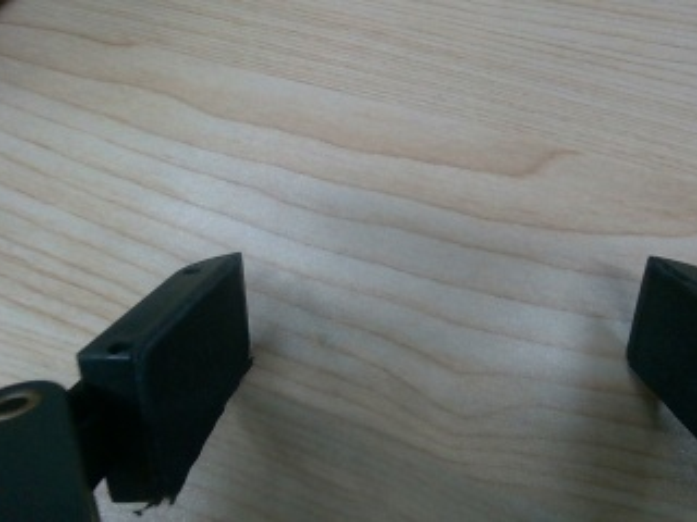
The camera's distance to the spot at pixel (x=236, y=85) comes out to 142 millimetres.
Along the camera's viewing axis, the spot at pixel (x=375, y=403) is 95 millimetres out.
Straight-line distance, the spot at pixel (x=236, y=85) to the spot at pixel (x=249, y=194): 40 millimetres.
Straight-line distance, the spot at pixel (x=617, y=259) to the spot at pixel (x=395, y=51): 89 millimetres.
